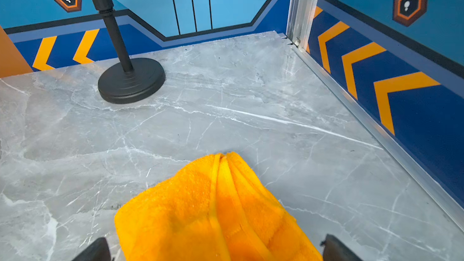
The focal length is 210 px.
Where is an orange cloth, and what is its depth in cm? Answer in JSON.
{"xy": [223, 259], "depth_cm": 15.0}
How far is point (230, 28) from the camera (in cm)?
47.9
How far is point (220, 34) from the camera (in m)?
0.483
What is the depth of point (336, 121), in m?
0.284
